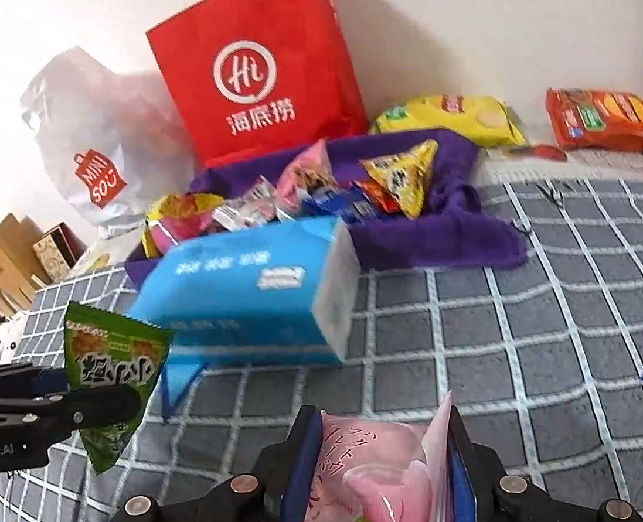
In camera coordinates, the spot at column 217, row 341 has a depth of 223 millimetres.
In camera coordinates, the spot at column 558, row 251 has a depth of 227 millimetres.
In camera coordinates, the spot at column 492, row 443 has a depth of 147 millimetres.
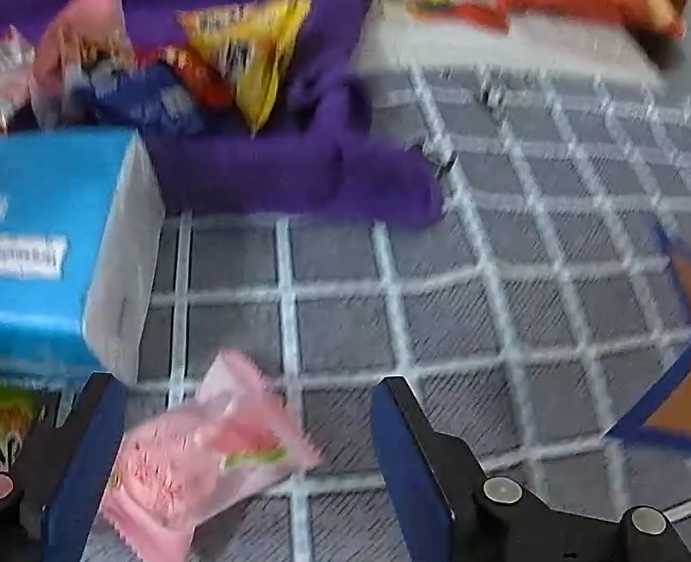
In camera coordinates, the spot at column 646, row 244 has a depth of 241 millimetres.
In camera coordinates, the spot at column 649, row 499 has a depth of 168 millimetres.
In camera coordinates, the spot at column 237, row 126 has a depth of 252 millimetres.
